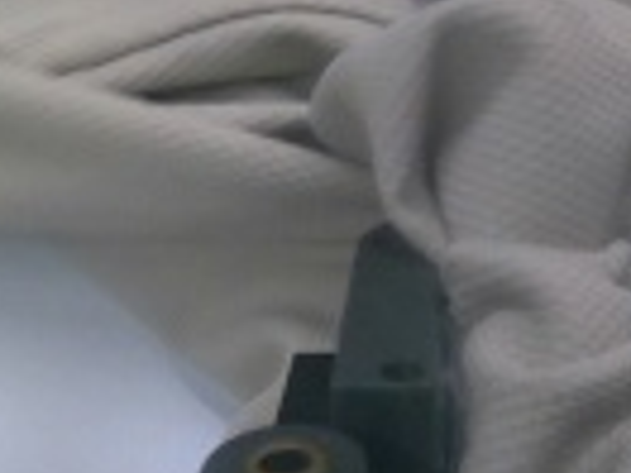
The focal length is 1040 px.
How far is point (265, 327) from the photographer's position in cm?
11.3

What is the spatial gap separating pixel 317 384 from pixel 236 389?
0.030 metres

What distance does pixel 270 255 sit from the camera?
4.61 inches

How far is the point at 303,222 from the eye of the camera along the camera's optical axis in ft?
0.377

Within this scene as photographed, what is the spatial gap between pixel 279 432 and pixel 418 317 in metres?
0.017

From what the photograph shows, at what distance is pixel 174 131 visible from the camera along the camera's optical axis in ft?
0.378

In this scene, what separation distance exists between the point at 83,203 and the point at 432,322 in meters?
0.053

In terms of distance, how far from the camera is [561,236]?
0.308 ft

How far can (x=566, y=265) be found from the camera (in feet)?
0.297

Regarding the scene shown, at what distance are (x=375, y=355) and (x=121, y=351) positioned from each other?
0.050m

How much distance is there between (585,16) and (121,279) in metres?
0.061

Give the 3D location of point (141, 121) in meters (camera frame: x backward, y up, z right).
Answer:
(-0.117, 0.013, -0.018)

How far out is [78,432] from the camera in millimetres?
133

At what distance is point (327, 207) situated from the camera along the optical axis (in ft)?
0.370

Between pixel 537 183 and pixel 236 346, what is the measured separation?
1.53 inches

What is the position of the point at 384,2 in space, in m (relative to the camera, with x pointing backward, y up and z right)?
(-0.125, 0.028, 0.009)

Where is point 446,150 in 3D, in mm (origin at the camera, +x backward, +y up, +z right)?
(-100, 8, 13)

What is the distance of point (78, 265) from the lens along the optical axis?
0.130m
